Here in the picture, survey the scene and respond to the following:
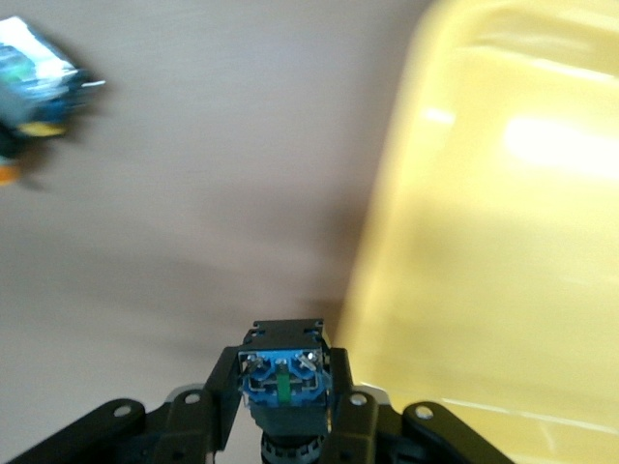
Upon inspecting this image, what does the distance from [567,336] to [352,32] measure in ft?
0.77

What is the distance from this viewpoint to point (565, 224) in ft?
0.74

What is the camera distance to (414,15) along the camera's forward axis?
195 mm

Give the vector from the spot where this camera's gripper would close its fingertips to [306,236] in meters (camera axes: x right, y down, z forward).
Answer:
(0.007, -0.058, 0.060)

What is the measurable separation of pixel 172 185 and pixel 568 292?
253 mm

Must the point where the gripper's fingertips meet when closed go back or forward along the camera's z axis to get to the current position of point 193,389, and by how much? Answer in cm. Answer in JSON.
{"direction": "back", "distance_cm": 4.1}

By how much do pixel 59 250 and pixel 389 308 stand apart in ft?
0.67

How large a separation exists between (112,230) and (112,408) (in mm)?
138

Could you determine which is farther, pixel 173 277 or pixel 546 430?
pixel 546 430

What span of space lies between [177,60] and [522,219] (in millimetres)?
218

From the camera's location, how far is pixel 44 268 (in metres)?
0.23

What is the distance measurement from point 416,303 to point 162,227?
0.16 meters

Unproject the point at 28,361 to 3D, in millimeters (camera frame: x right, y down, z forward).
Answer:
(-183, 82, 239)

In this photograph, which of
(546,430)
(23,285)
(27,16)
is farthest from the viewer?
(546,430)

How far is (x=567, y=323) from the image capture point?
242 millimetres

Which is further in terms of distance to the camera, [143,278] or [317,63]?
[143,278]

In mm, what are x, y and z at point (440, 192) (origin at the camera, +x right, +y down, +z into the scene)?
(75, -24, 219)

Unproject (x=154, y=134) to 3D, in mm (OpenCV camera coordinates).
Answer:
(-88, -55, 209)

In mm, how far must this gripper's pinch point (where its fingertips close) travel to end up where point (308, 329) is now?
22

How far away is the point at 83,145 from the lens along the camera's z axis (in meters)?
0.21

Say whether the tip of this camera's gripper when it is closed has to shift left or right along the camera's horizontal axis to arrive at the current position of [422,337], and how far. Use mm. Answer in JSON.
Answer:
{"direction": "right", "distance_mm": 82}

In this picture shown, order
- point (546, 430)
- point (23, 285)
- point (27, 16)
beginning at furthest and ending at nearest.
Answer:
point (546, 430)
point (23, 285)
point (27, 16)

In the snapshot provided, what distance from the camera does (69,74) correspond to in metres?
0.19

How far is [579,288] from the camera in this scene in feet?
0.77

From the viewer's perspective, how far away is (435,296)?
235 mm

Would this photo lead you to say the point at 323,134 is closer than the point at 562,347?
Yes

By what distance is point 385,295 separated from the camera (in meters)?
0.23
